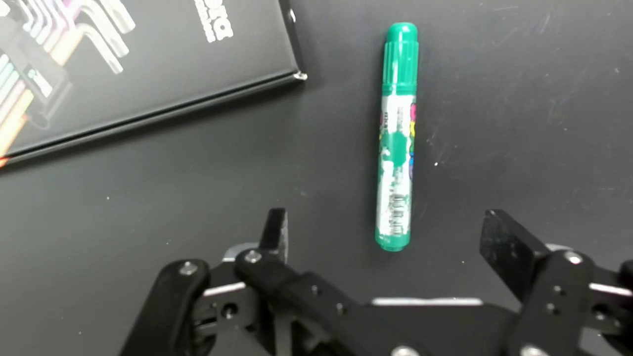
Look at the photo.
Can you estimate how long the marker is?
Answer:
about 0.119 metres
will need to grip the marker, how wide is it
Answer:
about 0.018 metres
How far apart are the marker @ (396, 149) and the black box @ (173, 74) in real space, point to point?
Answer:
about 0.113 metres
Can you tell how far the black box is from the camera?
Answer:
about 0.166 metres
